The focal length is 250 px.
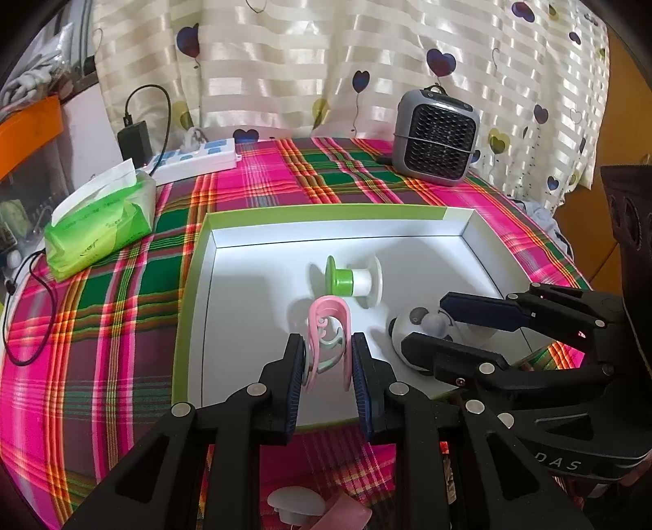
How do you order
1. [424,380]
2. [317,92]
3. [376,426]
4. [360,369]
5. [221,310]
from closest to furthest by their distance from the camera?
[376,426]
[360,369]
[424,380]
[221,310]
[317,92]

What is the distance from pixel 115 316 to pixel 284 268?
0.139 m

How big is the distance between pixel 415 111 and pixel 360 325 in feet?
0.902

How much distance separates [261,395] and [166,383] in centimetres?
8.7

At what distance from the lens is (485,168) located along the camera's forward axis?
519 mm

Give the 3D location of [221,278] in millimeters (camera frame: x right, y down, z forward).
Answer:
(-75, 1, 170)

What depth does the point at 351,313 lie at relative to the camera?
6.33 inches

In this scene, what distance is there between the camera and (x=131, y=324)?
13.6 cm

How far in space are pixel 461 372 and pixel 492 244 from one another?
0.499ft

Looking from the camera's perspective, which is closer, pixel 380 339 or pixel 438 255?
pixel 380 339

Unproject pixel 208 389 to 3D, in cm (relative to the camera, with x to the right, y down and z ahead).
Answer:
(-6.4, 6.2, 11.7)

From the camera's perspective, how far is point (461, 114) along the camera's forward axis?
0.786ft

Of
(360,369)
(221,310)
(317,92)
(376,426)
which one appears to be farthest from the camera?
(317,92)

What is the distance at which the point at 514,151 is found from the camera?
48.3 cm

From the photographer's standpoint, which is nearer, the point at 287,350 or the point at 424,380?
the point at 287,350

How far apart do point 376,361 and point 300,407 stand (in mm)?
54

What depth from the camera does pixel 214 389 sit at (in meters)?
0.117

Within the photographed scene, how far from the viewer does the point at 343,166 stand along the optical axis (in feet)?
1.072

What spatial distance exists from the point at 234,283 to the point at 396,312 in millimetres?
114

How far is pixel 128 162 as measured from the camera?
6.69 inches

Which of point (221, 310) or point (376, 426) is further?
point (221, 310)

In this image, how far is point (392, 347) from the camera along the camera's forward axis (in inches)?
5.76

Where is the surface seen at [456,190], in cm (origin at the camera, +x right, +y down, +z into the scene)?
(19.5, -12.9, 32.2)
